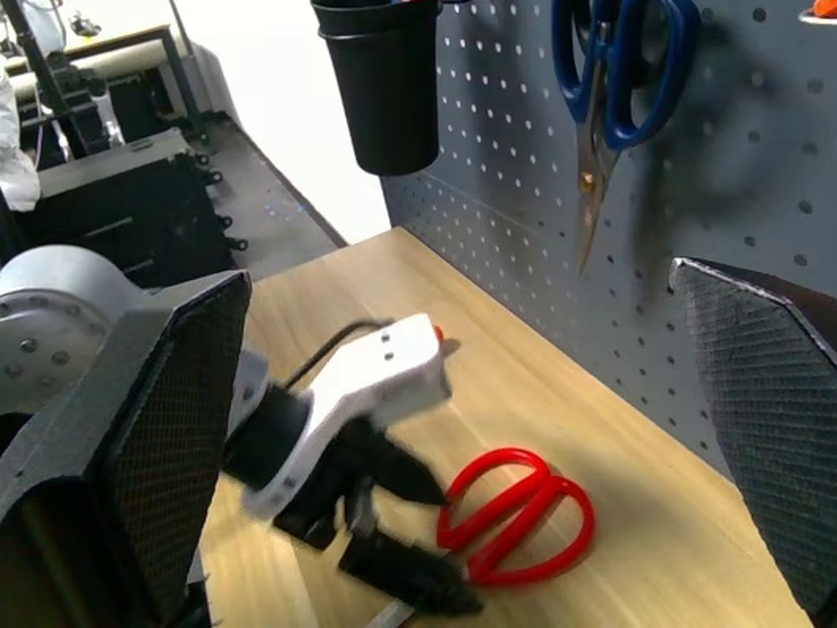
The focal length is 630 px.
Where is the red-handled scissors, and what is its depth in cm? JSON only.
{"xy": [535, 494], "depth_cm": 38.3}
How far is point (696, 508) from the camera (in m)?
0.357
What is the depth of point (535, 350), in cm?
50.6
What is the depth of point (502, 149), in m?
0.449
